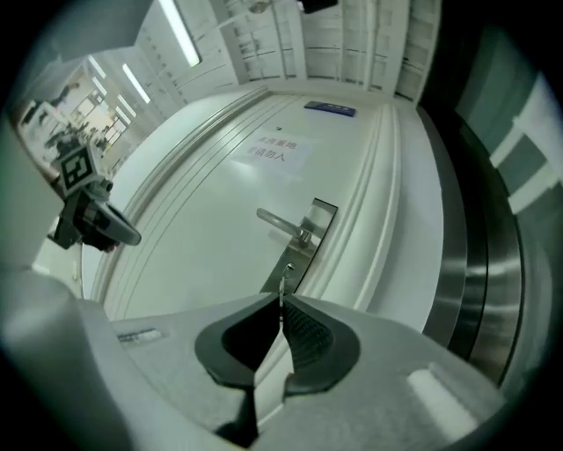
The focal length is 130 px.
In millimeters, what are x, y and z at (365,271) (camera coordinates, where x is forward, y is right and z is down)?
(225, 160, 92)

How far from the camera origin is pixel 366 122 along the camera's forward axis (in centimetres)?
50.6

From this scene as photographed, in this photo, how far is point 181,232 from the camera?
39.6 centimetres

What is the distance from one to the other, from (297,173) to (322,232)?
0.21 metres

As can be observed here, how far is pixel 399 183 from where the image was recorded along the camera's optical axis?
0.29 metres

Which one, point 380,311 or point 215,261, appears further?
point 215,261

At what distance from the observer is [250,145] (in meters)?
0.52

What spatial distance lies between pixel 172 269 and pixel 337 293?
47.1 centimetres

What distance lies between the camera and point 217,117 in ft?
2.21

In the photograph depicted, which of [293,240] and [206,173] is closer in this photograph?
[293,240]

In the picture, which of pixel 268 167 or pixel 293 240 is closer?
pixel 293 240

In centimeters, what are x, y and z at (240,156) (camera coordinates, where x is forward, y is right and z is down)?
(50.3, -17.5, -28.2)

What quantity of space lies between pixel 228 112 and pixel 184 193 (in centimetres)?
66.6

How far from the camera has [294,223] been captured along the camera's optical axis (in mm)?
344

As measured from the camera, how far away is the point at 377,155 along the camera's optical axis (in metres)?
0.36

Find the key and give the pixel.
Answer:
[281,283]

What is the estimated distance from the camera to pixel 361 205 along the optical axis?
0.985 ft

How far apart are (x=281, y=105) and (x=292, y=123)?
0.31 m
